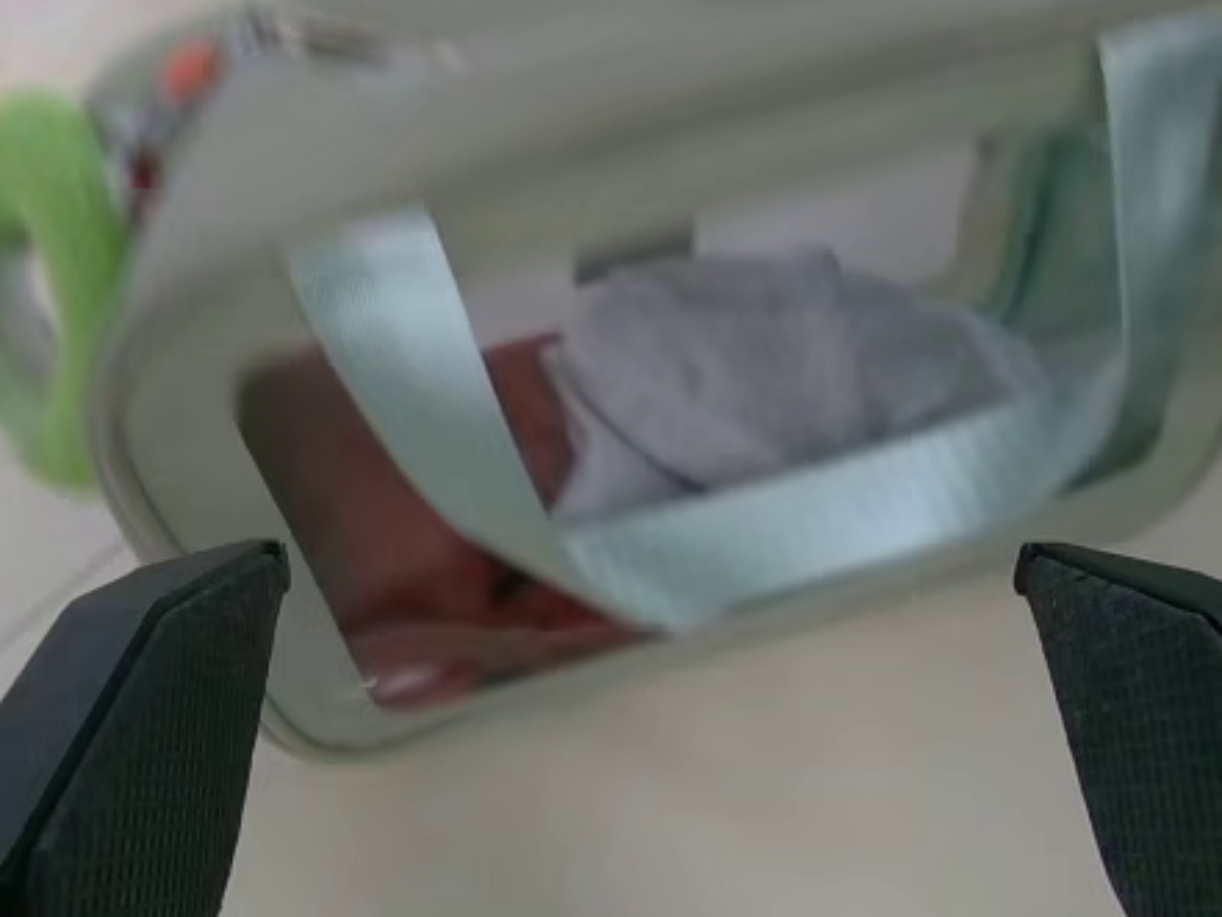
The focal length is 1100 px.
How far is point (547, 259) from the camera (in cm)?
16.9
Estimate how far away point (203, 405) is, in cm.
17.4
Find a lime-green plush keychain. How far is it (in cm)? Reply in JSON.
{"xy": [18, 281], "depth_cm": 20.0}
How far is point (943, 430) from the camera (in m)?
0.223
